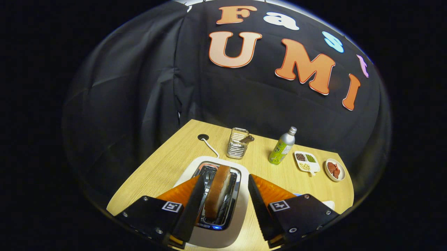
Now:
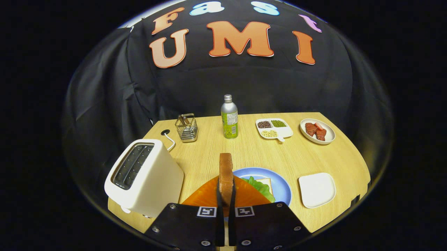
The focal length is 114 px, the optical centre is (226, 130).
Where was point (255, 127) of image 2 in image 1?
[293, 157]
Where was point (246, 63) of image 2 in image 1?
[302, 93]
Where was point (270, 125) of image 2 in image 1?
[304, 159]
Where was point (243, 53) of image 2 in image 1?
[305, 83]
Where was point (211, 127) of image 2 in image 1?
[255, 147]
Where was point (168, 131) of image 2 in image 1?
[206, 136]
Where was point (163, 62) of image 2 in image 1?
[220, 59]
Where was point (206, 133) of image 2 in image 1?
[250, 152]
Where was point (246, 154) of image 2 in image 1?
[287, 181]
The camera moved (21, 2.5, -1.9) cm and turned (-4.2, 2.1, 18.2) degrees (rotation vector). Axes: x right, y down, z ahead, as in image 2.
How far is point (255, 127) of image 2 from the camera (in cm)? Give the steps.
Match in image 1: (293, 157)
Lens distortion: too large to triangulate
Estimated depth ≈ 55.1 cm
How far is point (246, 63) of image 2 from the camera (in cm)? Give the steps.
Match in image 1: (302, 93)
Lens distortion: too large to triangulate
Estimated depth ≈ 52.8 cm
